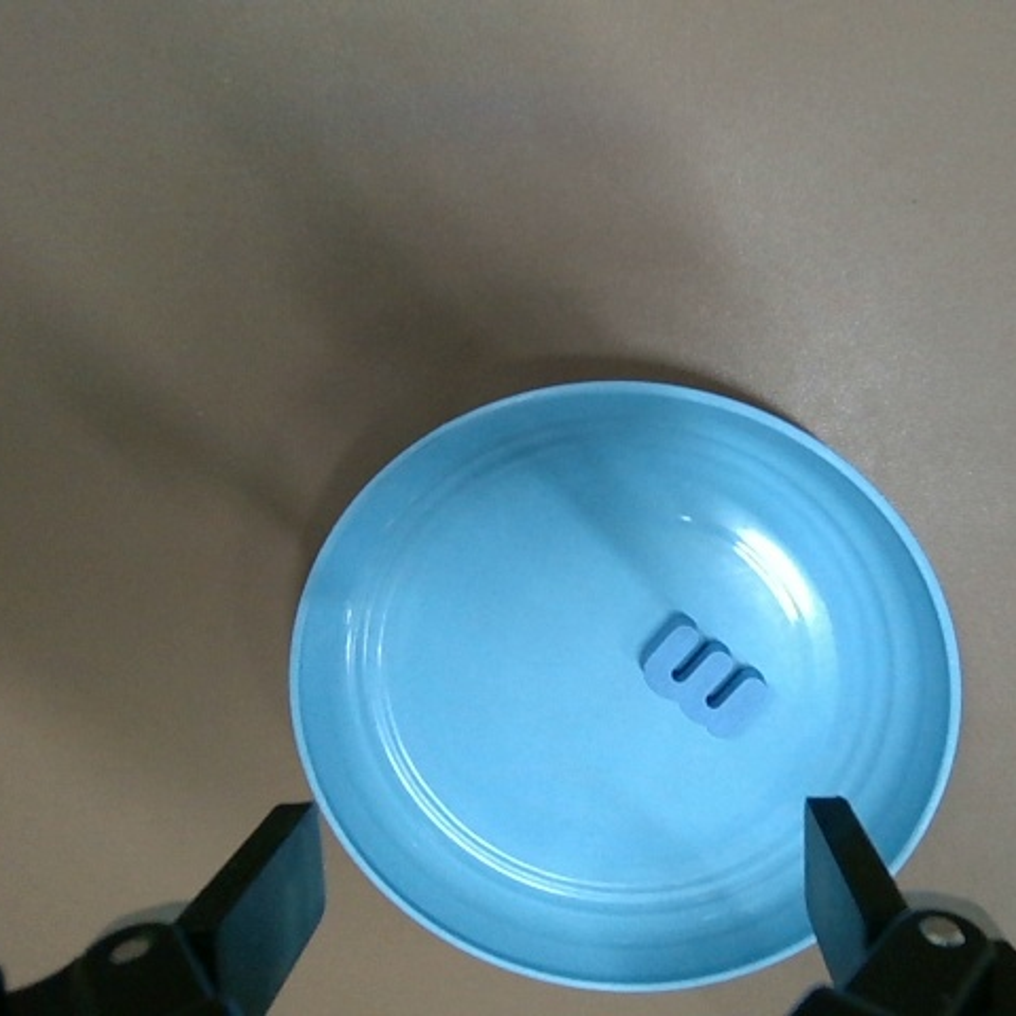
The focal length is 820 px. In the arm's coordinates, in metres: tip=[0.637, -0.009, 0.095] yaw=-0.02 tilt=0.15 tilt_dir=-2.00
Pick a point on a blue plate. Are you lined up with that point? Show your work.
Blue plate: pixel (617, 619)
Where the gripper would land: (598, 629)
Error right in the picture: about 0.006 m
Error up in the picture: about 0.003 m
Picture right, in the arm's axes = (cos(yaw), sin(yaw)) = (cos(-0.02), sin(-0.02)) = (1.000, -0.020)
Picture up, in the arm's axes = (-sin(yaw), cos(yaw)) = (0.020, 1.000)
Move = error right * picture right + error up * picture up = 0.006 * (1.000, -0.020) + 0.003 * (0.020, 1.000) = (0.006, 0.003) m
Target = tip + move = (0.637, -0.009) + (0.006, 0.003) = (0.643, -0.006) m
Length of the move = sqrt(0.006^2 + 0.003^2) = 0.007 m
Lined up (within 0.02 m)? 0.007 < 0.02, so yes
